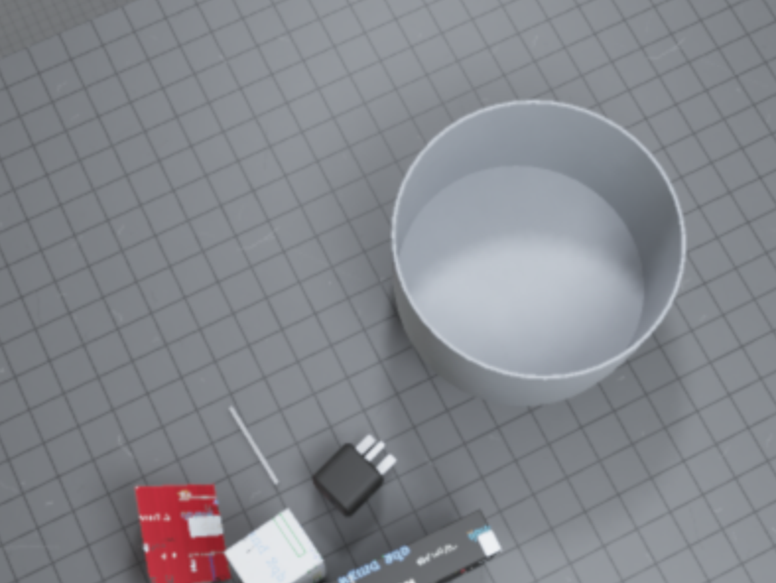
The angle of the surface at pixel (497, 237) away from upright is 90°.
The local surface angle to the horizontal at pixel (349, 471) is 0°.
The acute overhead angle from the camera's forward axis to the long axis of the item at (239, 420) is 36°.
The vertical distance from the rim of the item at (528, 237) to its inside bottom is 116 millimeters.
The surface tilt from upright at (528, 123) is 1°.
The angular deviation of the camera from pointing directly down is 16°.
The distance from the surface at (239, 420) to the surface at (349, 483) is 108 millimeters.
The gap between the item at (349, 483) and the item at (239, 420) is 26 millimeters.
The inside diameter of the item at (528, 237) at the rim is 208 millimeters.
